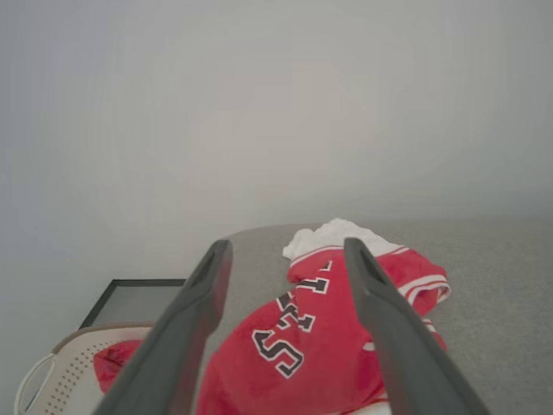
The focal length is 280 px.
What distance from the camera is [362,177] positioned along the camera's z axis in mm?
498

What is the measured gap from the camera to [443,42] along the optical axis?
1.161 feet

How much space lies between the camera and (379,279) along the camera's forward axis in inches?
3.25

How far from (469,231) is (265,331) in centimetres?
28.7

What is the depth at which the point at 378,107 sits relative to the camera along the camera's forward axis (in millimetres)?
423

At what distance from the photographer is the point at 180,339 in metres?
0.07

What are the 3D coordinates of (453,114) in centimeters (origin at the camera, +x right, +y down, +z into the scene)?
(27.3, -14.3, 41.4)

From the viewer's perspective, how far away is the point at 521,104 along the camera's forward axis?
1.274ft

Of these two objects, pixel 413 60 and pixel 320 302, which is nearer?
pixel 320 302

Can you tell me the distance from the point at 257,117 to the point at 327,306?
32.9cm

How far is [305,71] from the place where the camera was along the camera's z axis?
40.3cm

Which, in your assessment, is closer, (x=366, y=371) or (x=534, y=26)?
(x=366, y=371)

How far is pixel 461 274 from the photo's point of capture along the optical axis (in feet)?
0.99

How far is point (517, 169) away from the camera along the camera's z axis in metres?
0.45

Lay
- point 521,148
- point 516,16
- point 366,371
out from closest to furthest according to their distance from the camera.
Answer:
point 366,371
point 516,16
point 521,148

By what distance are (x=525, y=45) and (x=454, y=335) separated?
387mm

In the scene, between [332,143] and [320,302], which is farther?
[332,143]

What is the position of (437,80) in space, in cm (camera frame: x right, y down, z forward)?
(23.4, -18.4, 38.7)

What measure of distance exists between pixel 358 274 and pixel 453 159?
0.48m

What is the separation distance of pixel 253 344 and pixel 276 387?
0.04 meters

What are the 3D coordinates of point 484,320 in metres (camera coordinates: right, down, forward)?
(0.200, 0.109, 0.258)

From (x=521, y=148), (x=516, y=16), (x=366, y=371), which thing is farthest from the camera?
(x=521, y=148)

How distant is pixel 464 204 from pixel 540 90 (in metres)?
0.21
